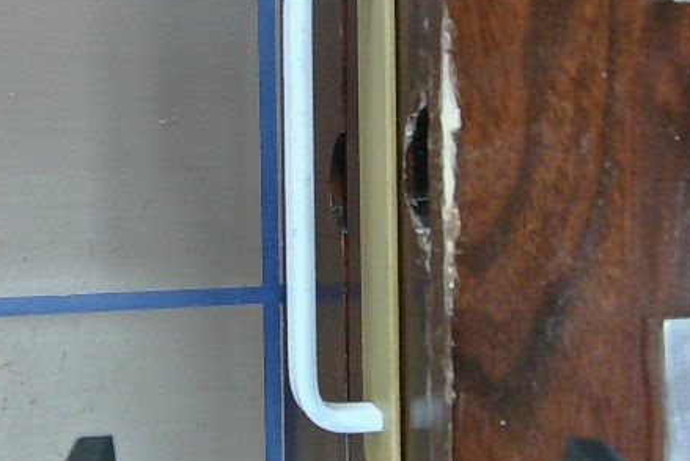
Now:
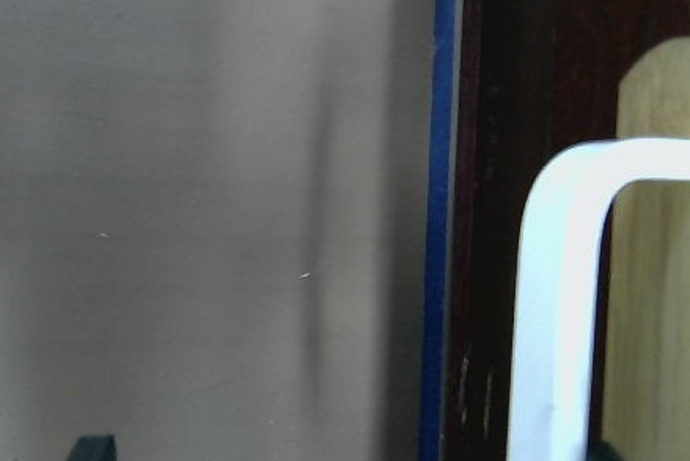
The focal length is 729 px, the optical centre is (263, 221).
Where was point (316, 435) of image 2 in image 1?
[178, 237]
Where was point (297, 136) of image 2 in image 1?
[151, 21]
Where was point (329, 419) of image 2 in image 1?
[188, 226]
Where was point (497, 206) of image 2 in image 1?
hidden
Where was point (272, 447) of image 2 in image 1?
[145, 245]
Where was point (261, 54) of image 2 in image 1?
out of view
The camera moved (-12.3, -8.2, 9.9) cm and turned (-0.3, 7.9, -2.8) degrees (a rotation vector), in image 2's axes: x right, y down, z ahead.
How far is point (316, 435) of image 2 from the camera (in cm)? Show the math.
In image 1: (178, 237)
Lens distortion: small
Without the rotation = (178, 237) rotated by (0.3, -7.9, 2.8) degrees = (73, 227)
Shift in x = 73 − 316 = -243 px
Pixels from centre = 73 − 263 = -190 px
Depth = (focal length × move right − pixels from centre × move ahead) / shift = (729 × (-12.3) − (-190) × 9.9) / (-243) = (-8966.7 − (-1881)) / (-243) = -7085.7 / (-243) = 29.2 cm
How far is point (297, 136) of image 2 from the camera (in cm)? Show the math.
In image 1: (151, 21)
Lens distortion: small
Without the rotation = (151, 21) rotated by (0.3, -7.9, 2.8) degrees = (55, 3)
Shift in x = 55 − 297 = -242 px
Pixels from centre = 55 − 263 = -208 px
Depth = (focal length × move right − pixels from centre × move ahead) / shift = (729 × (-12.3) − (-208) × 9.9) / (-242) = (-8966.7 − (-2059.2)) / (-242) = -6907.5 / (-242) = 28.5 cm
